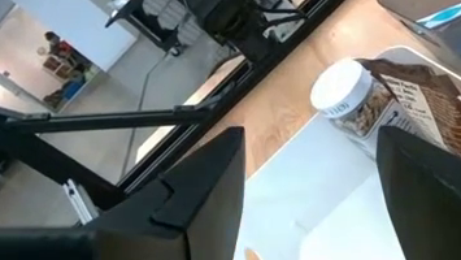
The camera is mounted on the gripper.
If you push the white-lidded bottle at (352, 99) sideways from its right side, as seen from the camera, does it move toward the gripper or away from the gripper?
Answer:
toward the gripper
If the aim is to nudge the white-lidded bottle at (352, 99) so it ends up further from the brown pouch at (427, 94), should the gripper contact the white-lidded bottle at (352, 99) on its left or right side from the camera's perspective?
Answer:
right
Would pushing the brown pouch at (427, 94) toward the gripper mean moving it rightward in the camera's view?
Answer:
no
